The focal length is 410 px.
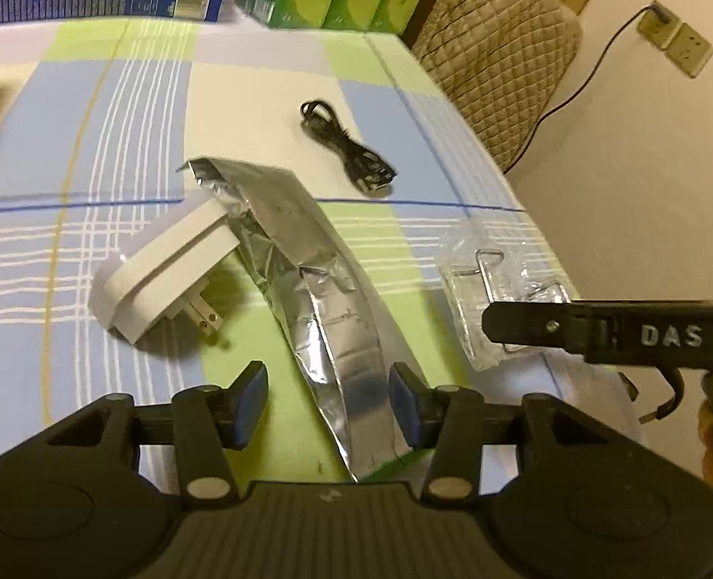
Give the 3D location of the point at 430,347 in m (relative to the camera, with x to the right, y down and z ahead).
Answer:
(0.044, 0.035, 0.242)

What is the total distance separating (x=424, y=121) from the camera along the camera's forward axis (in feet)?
1.30

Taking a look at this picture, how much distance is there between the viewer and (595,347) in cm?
11.7

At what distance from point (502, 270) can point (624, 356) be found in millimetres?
104

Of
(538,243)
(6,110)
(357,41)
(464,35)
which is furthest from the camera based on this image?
(464,35)

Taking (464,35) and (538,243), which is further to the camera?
(464,35)

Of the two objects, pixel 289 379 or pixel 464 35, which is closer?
pixel 289 379

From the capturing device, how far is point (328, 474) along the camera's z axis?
178 mm

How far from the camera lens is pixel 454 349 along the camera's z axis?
0.25m

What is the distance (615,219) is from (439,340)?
2.306 ft

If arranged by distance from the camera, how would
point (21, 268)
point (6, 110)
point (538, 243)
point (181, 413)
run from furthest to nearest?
1. point (538, 243)
2. point (6, 110)
3. point (21, 268)
4. point (181, 413)

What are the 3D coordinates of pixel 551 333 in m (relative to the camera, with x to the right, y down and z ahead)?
(0.078, 0.018, 0.152)

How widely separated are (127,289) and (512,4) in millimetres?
770

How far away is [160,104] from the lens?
10.40 inches

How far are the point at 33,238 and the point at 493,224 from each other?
34.1 cm

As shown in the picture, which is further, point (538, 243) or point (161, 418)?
point (538, 243)

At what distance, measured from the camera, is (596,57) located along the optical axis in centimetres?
67.5

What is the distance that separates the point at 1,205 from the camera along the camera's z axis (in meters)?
0.17

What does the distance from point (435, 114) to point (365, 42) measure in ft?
0.51

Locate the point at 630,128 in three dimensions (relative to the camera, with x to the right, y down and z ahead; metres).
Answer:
(0.563, -0.314, 0.650)

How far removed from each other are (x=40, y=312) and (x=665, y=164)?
2.977 ft

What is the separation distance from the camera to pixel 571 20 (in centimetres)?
63.4

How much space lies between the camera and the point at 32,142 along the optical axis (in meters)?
0.20
